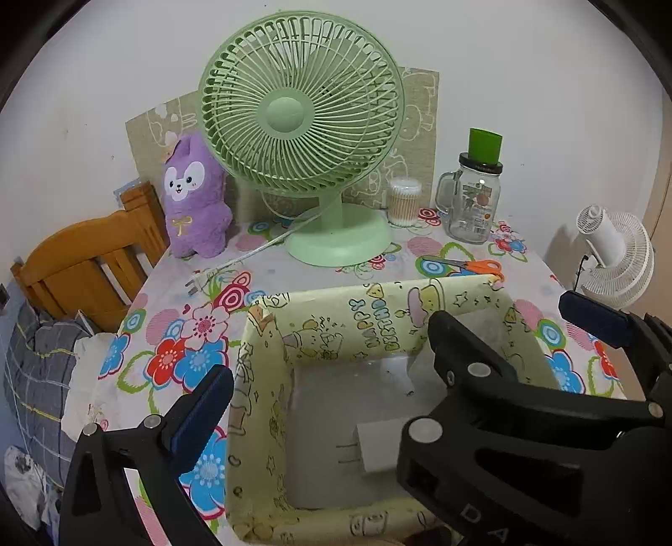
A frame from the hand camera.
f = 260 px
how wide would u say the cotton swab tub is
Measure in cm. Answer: 5.2
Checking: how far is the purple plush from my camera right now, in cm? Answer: 34.7
